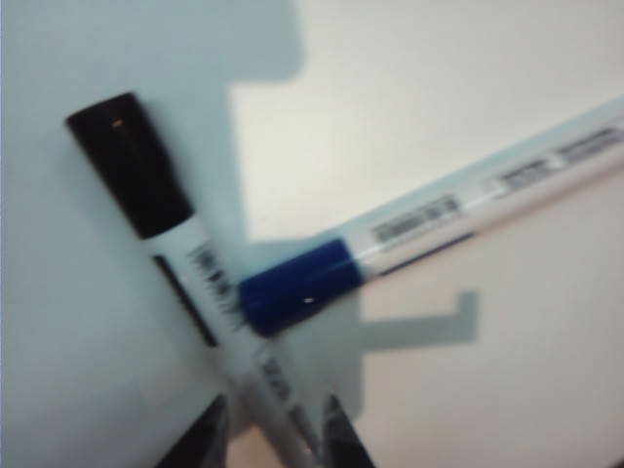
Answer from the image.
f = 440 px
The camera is 122 millimeters above the table.
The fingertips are 40 millimeters off the table.
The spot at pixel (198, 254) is 16 millimeters above the table.
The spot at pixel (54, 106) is 0 millimeters above the table.
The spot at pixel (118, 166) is 16 millimeters above the table.
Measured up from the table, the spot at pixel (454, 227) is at 17 millimeters.
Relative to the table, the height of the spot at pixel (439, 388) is 0 millimeters.
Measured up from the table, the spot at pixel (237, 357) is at 18 millimeters.
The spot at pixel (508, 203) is 15 millimeters above the table.
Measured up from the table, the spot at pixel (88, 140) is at 15 millimeters.
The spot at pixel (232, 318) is 17 millimeters above the table.
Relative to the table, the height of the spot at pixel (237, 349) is 18 millimeters.
